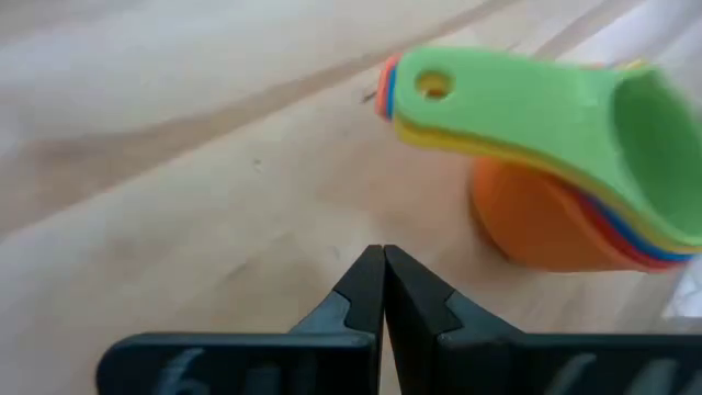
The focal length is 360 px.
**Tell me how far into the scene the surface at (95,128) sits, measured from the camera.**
4.6 inches

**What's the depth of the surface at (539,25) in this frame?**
9.2 inches

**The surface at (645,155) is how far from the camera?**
5.4 inches

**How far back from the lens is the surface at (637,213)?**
4.3 inches

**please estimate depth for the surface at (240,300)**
4.8 inches

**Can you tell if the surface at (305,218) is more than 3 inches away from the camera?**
yes

